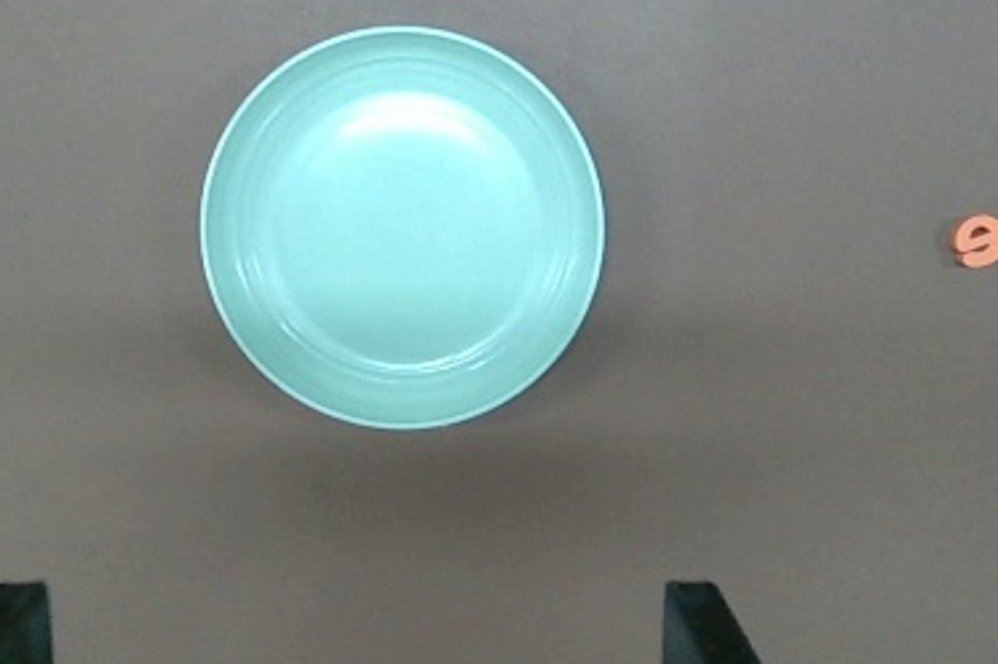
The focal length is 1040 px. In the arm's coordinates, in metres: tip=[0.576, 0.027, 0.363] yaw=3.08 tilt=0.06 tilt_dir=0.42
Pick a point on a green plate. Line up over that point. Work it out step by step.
Green plate: pixel (402, 228)
Where the gripper would land: (444, 251)
Error right in the image ≈ -0.021 m
Error up in the image ≈ 0.012 m
Image right, in the arm's axes = (cos(yaw), sin(yaw)) = (cos(3.08), sin(3.08)) = (-0.998, 0.062)
Image up, in the arm's axes = (-sin(yaw), cos(yaw)) = (-0.062, -0.998)
Move = error right × image right + error up × image up = -0.021 × (-0.998, 0.062) + 0.012 × (-0.062, -0.998) = (0.020, -0.013) m
Goal = tip + move = (0.576, 0.027) + (0.020, -0.013) = (0.596, 0.014) m
Distance to move = √(0.020² + (-0.013)²) = 0.024 m
Lined up before moving (within 0.02 m)? 0.024 ≥ 0.02, so no
